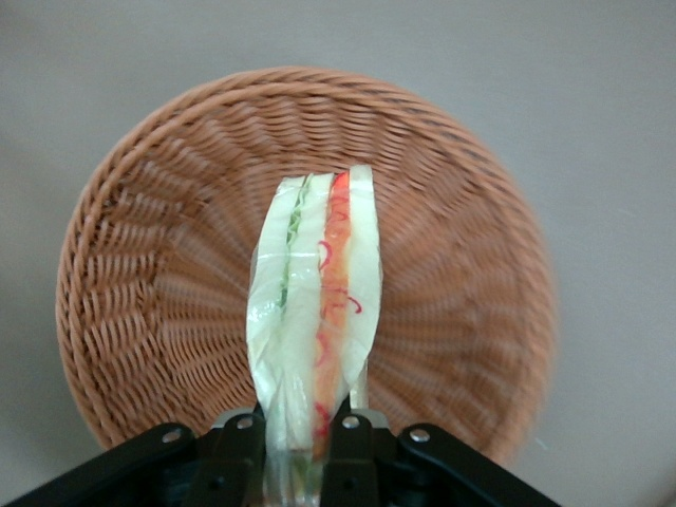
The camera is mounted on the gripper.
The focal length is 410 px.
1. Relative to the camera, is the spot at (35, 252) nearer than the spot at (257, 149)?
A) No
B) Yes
A
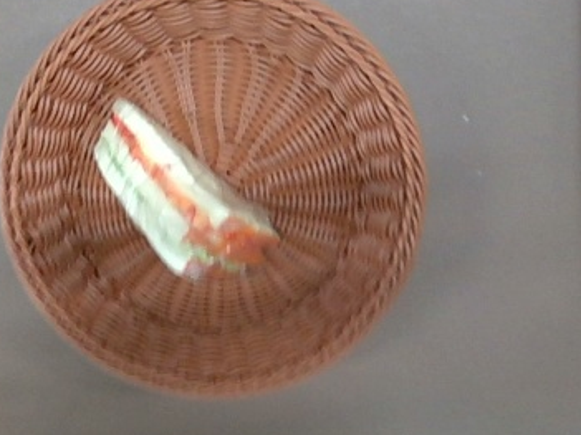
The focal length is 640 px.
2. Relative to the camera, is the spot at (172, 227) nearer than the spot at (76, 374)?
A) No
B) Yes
B
